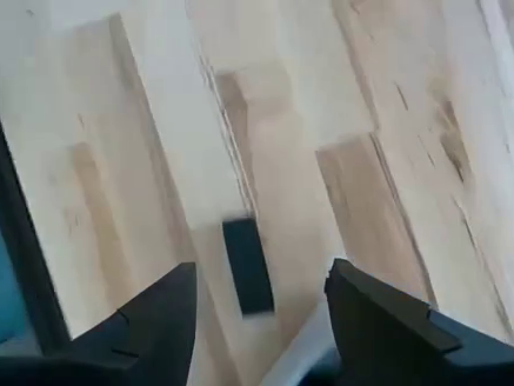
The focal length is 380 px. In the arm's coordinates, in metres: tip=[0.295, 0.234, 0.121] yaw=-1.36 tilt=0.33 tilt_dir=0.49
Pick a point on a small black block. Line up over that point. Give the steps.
Small black block: pixel (247, 266)
Spot straight below the gripper: (266, 233)
Gap right in the picture ≈ -0.011 m
Gap up in the picture ≈ -0.018 m
Picture right, in the arm's axes = (cos(yaw), sin(yaw)) = (cos(-1.36), sin(-1.36)) = (0.209, -0.978)
Picture up, in the arm's axes = (-sin(yaw), cos(yaw)) = (0.978, 0.209)
Move = gap right × picture right + gap up × picture up = -0.011 × (0.209, -0.978) + (-0.018) × (0.978, 0.209) = (-0.020, 0.007) m
Target = tip + move = (0.295, 0.234) + (-0.020, 0.007) = (0.275, 0.241) m
Distance to move = √((-0.020)² + 0.007²) = 0.021 m
Lined up already (within 0.02 m)? 0.021 ≥ 0.02, so no
